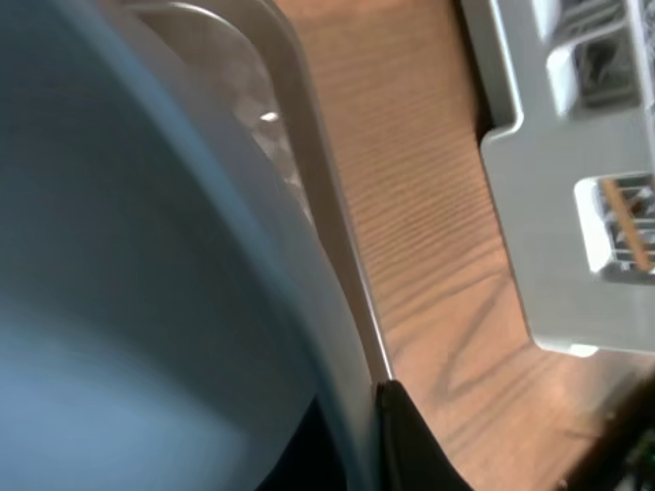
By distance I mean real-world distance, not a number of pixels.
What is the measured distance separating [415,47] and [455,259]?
0.127 meters

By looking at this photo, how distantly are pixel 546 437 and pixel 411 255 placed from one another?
199mm

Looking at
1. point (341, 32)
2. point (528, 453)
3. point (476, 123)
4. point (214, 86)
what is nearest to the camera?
point (214, 86)

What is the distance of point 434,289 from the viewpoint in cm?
26.3

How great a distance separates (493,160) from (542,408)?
0.193 meters

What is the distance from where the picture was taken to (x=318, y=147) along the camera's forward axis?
0.221 m

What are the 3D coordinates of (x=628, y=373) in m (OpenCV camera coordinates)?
(0.275, 0.117, 0.380)

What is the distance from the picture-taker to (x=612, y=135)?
206 millimetres

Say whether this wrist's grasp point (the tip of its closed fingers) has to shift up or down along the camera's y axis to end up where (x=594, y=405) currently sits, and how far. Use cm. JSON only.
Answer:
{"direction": "down", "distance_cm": 10.2}

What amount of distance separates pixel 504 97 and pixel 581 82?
0.140ft

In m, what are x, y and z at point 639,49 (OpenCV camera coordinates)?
(0.136, -0.086, 0.182)

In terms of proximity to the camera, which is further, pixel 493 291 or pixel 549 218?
pixel 493 291

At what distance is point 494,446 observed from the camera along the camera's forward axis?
29.8 cm

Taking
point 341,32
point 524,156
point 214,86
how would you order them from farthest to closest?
point 524,156
point 341,32
point 214,86

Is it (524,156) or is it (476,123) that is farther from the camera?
(476,123)

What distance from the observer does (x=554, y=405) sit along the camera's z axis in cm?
32.9

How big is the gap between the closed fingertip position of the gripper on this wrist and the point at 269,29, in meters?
0.177

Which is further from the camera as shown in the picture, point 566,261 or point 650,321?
point 566,261

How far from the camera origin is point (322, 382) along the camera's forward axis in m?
0.067

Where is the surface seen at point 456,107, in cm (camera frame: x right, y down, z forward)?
(7.9, -8.4, 26.4)

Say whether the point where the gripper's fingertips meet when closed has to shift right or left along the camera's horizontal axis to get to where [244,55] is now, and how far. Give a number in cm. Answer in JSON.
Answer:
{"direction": "left", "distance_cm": 4.3}

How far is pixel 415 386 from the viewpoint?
25.9 cm

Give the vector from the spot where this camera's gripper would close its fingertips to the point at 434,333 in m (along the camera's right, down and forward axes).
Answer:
(0.058, 0.020, 0.170)

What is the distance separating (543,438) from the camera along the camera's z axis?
324mm

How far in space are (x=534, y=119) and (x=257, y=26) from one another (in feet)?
0.500

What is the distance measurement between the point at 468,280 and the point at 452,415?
0.286 feet

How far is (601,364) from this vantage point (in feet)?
1.173
